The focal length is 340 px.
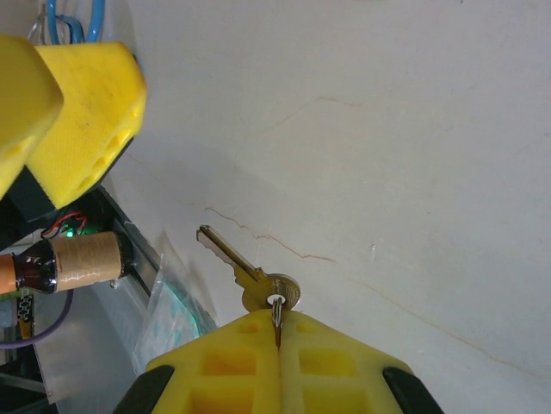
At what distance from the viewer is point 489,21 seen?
9.2 cm

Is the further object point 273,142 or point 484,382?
point 273,142

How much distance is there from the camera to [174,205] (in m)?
0.235

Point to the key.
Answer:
(244, 266)

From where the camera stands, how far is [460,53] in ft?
0.322

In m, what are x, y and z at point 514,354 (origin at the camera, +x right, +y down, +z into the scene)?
(0.067, 0.041, 0.094)

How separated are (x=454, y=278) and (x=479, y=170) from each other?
34 millimetres

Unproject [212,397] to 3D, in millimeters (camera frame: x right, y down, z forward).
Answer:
(-11, 34, 60)

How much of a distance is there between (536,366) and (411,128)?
0.076m

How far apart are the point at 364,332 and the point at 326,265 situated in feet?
0.097

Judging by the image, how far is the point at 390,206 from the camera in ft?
0.387

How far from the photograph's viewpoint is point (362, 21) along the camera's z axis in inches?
4.72

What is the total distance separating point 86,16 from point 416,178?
381 millimetres

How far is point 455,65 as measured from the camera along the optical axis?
99 millimetres

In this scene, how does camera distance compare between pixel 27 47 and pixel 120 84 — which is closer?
pixel 27 47

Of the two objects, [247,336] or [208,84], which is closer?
[247,336]

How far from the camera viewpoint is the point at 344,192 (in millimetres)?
131

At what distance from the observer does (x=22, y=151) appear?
6.6 centimetres
